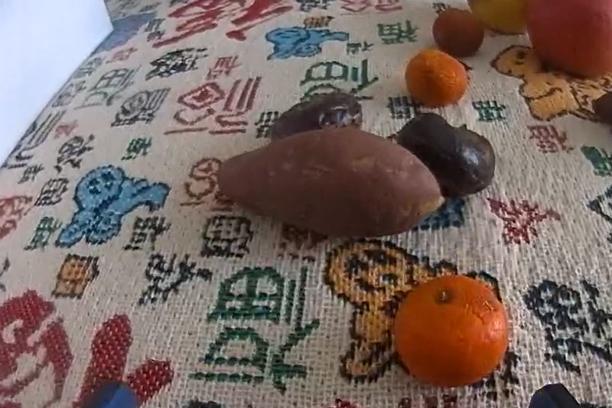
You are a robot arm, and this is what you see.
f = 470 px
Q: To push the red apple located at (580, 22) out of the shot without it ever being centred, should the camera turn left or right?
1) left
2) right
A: 1
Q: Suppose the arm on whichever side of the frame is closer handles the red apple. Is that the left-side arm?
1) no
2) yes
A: 1
